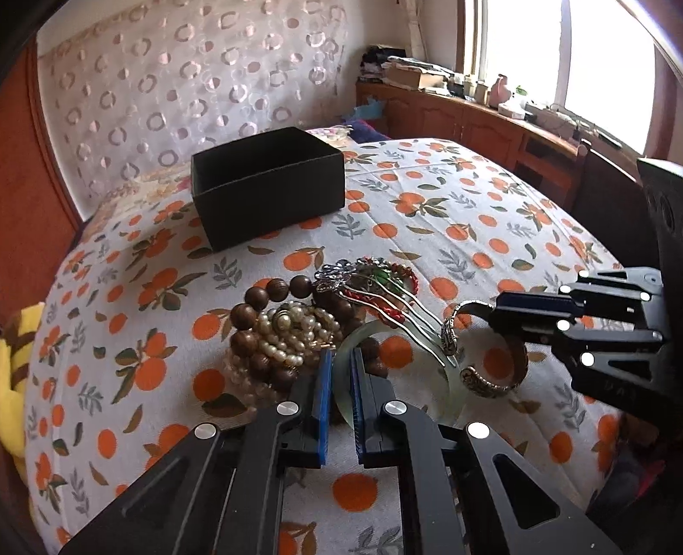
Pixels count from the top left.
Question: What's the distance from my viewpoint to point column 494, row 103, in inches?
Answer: 44.6 inches

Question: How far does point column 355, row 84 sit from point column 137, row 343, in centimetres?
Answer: 240.3 centimetres

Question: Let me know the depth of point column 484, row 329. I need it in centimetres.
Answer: 15.5 centimetres

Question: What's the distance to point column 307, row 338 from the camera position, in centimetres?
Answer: 13.8 centimetres

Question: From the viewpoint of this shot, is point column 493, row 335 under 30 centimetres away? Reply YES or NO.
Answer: YES

